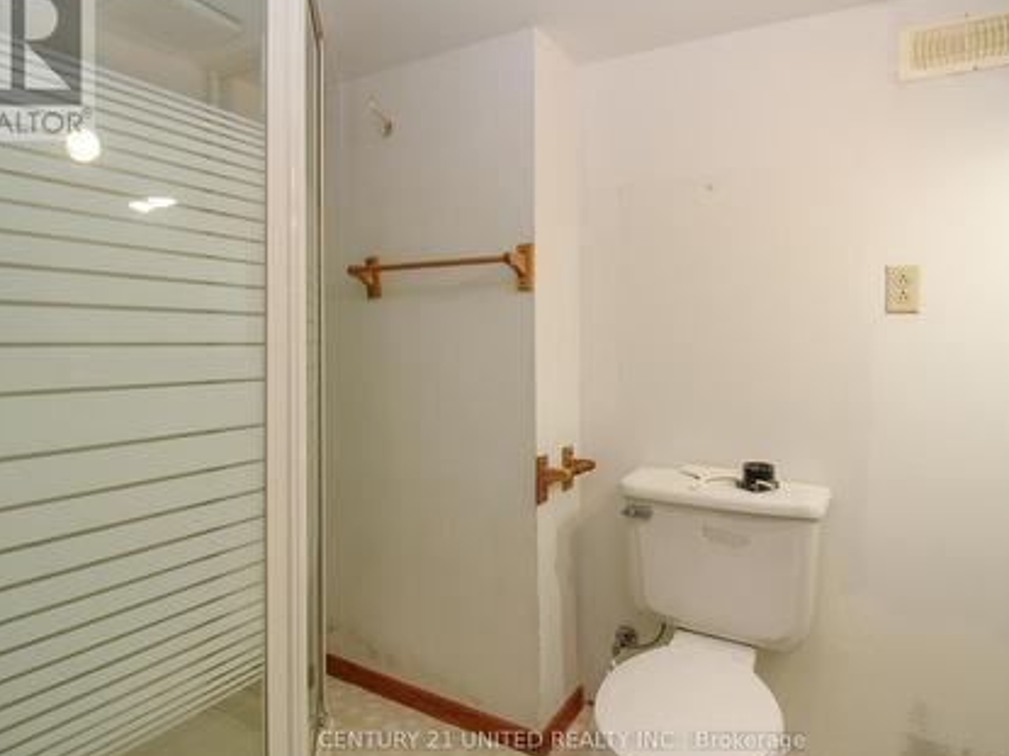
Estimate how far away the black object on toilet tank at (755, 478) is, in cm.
136.9
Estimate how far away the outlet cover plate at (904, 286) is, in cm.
131.9
